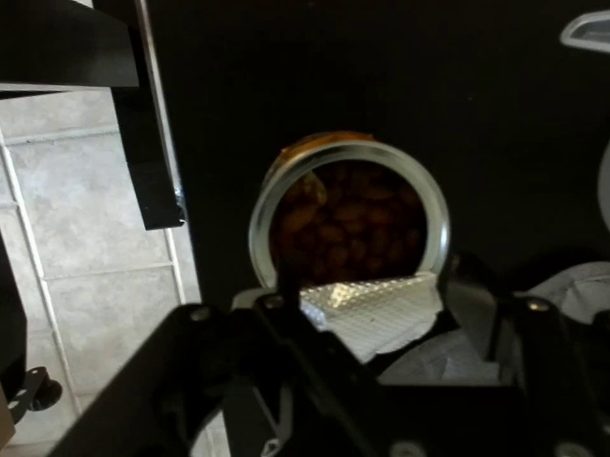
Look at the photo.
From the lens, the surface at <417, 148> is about 25.9cm away.
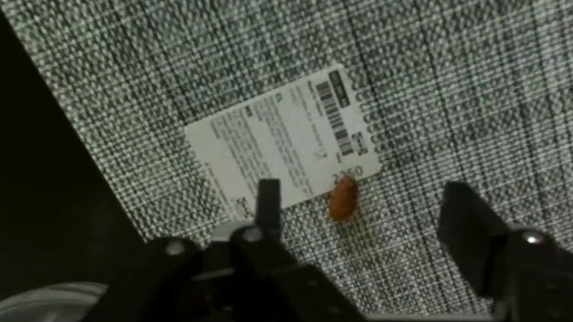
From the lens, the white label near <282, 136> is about 17.8cm away.
